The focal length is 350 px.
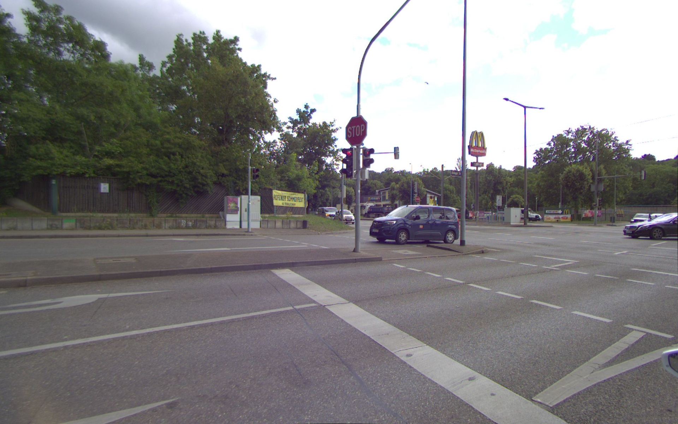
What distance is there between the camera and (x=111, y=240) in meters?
12.6

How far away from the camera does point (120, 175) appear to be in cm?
1724

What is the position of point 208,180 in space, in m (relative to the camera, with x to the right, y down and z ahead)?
(-7.13, -1.77, 18.62)

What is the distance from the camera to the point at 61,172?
1608cm

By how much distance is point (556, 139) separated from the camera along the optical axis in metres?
62.8

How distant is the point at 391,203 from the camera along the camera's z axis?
251 feet

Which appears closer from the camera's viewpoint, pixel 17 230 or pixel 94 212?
pixel 17 230

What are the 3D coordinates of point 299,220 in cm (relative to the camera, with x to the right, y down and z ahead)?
(-264, 34, 2201)

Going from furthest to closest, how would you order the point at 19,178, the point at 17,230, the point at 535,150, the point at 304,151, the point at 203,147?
the point at 535,150 → the point at 304,151 → the point at 203,147 → the point at 19,178 → the point at 17,230

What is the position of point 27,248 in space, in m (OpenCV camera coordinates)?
(-9.05, 0.93, 10.00)

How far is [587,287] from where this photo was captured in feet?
23.4

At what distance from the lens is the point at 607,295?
648 centimetres

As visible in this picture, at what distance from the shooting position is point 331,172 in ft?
135

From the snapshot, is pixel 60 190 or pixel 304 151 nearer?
pixel 60 190

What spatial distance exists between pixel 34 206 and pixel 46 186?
122cm

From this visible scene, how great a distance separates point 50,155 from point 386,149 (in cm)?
2194

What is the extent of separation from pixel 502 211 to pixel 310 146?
2286cm

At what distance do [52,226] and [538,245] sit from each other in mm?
20895

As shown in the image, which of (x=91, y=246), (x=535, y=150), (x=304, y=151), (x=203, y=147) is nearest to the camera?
(x=91, y=246)

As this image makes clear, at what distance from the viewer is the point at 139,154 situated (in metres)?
17.7

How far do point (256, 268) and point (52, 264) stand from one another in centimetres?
396

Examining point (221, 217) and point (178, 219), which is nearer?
point (178, 219)

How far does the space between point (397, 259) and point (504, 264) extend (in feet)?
9.99
